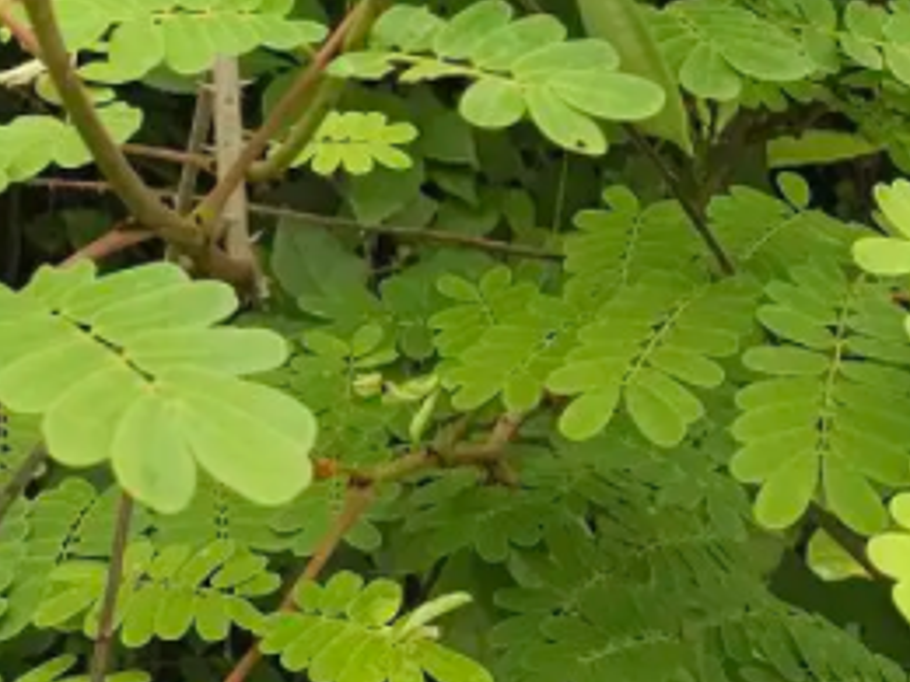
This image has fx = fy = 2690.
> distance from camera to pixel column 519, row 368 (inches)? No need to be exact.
about 28 inches
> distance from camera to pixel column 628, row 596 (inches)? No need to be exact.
about 29 inches
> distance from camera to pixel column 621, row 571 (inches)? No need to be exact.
about 29 inches
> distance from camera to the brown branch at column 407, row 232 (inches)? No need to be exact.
about 33 inches
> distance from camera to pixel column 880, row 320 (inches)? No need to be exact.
about 26 inches
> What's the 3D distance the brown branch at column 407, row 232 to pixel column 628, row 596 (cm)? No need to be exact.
about 15 centimeters
